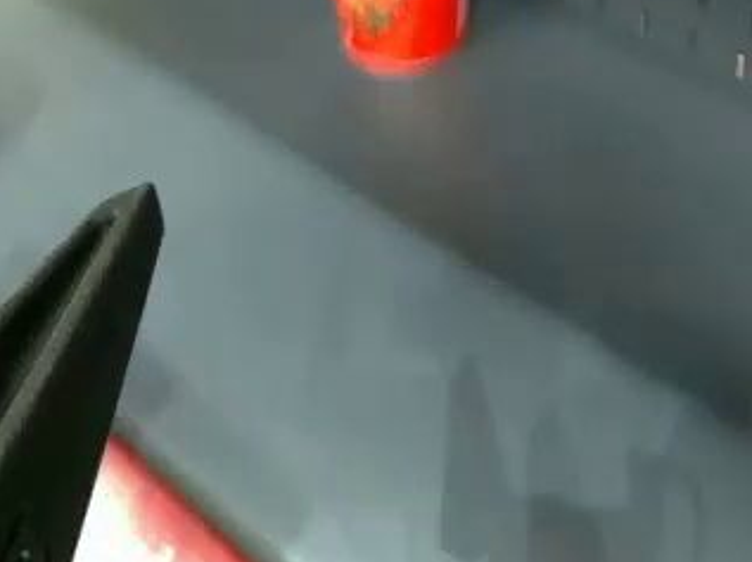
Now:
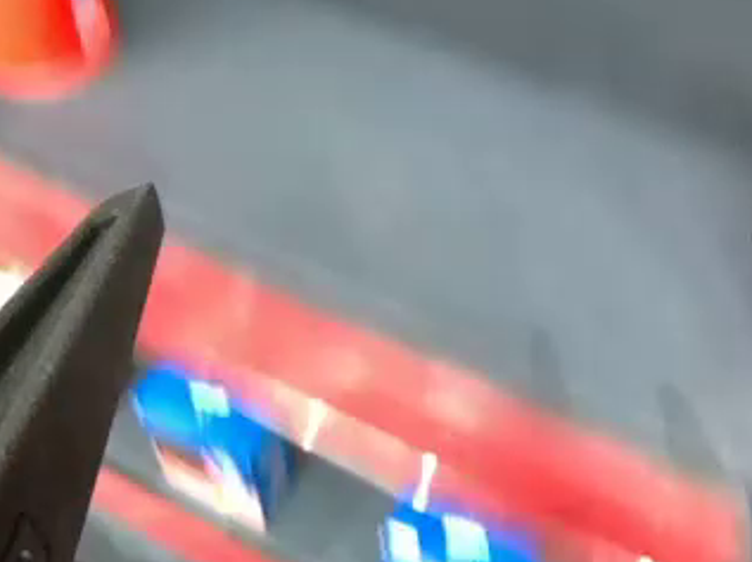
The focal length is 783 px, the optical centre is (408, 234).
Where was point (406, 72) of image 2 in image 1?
[583, 398]
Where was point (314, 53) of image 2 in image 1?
[485, 357]
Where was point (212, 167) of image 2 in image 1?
[364, 512]
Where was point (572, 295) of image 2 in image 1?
out of view
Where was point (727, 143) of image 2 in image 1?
out of view
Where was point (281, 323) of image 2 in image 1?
out of view
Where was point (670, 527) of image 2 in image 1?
out of view
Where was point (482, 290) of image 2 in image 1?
out of view
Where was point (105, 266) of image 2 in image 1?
on the gripper
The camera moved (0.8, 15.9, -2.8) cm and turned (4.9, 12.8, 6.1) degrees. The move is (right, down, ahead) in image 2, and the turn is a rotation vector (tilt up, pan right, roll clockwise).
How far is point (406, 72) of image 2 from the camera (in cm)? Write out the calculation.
Match in image 1: (583, 398)
Lens distortion: small
With the camera's turn undone = (583, 398) rotated by (-4.9, -12.8, -6.1) degrees = (427, 454)
Shift in y = 454 − 72 = 382 px
Pixels from centre = 454 − 234 = 220 px
Depth = (focal length × move down − pixels from centre × move ahead) / shift = (783 × 15.9 − 220 × (-2.8)) / 382 = (12449.7 − (-616)) / 382 = 13065.7 / 382 = 34.2 cm
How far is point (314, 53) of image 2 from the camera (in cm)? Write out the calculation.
Match in image 1: (485, 357)
Lens distortion: small
With the camera's turn undone = (485, 357) rotated by (-4.9, -12.8, -6.1) degrees = (326, 427)
Shift in y = 427 − 53 = 374 px
Pixels from centre = 427 − 234 = 193 px
Depth = (focal length × move down − pixels from centre × move ahead) / shift = (783 × 15.9 − 193 × (-2.8)) / 374 = (12449.7 − (-540.4)) / 374 = 12990.1 / 374 = 34.7 cm
